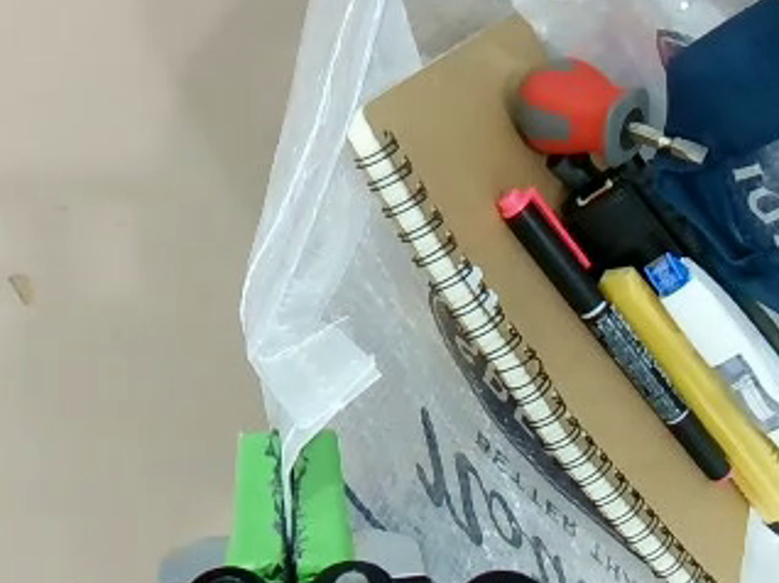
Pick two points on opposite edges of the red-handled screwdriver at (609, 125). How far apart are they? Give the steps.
Actual size ~ 2.5 cm
Edge pixels: (600, 164), (618, 87)
Size in the image = sqrt((618 - 600)**2 + (164 - 87)**2) = 79 px
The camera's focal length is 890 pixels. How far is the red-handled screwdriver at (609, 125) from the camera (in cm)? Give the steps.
Distance from the camera = focal length * actual size / size in the image = 890 * 2.5 / 79 = 28.2 cm
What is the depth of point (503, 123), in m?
0.275
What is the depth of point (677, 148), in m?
0.252
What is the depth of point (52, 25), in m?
0.337
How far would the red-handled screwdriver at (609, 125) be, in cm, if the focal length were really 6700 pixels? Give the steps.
Distance from the camera = focal length * actual size / size in the image = 6700 * 2.5 / 79 = 212.0 cm
